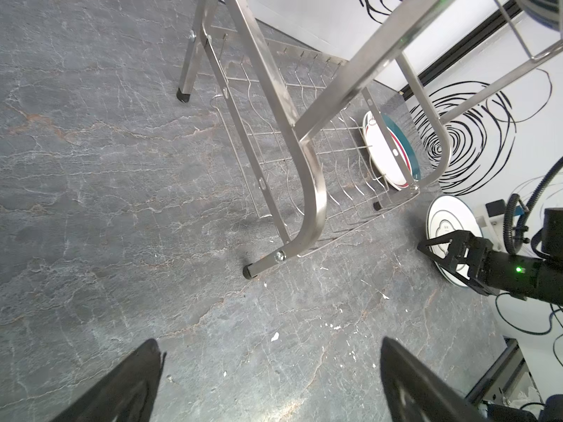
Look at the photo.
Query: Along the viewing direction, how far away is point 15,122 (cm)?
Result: The z-distance from the camera to point 15,122 is 19.9 centimeters.
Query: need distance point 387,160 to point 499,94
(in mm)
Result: As the crow flies, point 387,160 to point 499,94 is 392 millimeters.
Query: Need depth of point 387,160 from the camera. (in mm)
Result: The range from the camera to point 387,160 is 551 millimeters.
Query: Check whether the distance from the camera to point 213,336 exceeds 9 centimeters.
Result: Yes
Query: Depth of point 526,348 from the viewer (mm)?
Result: Seen from the camera, point 526,348 lies at a depth of 602 millimeters.
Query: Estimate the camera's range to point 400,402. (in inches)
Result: Point 400,402 sits 3.2 inches from the camera.
